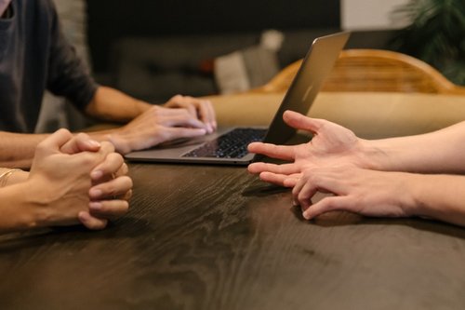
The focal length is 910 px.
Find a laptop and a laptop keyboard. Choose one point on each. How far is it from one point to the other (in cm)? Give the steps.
Laptop: pixel (243, 136), depth ~ 150.0 cm
Laptop keyboard: pixel (229, 144), depth ~ 143.7 cm
Offset in the image plane ~ 2.7 cm
Depth offset = 150.0 - 143.7 = 6.3 cm
Total distance = sqrt(offset in the image plane**2 + depth offset**2) = sqrt(2.7**2 + 6.3**2) = 6.9 cm
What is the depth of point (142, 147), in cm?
143.5
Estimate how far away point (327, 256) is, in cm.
98.2
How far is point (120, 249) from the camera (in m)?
1.02
